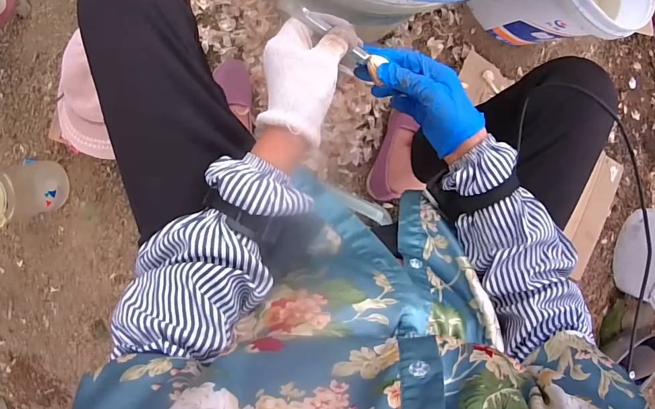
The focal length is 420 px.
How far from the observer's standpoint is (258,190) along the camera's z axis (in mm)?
344

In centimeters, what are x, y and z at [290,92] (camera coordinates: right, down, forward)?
(-3.2, -9.6, 34.8)

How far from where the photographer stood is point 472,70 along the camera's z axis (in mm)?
806

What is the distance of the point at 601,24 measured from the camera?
52.6 centimetres

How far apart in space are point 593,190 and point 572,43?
0.392 meters

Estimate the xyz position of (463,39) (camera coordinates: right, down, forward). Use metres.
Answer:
(0.297, -0.349, 0.808)

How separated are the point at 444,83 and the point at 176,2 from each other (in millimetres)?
280

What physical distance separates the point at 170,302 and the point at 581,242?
100.8cm

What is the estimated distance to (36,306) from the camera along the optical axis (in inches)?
29.01

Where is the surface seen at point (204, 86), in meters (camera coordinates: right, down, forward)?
(-0.118, -0.112, 0.376)

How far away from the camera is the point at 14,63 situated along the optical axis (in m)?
0.658

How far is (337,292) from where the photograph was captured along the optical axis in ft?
1.116

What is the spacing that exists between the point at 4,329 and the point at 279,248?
80.8 centimetres

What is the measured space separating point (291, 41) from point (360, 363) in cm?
27.7

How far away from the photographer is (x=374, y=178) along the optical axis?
78.2 centimetres

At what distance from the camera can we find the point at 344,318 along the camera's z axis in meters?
0.326

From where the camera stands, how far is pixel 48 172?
693 mm
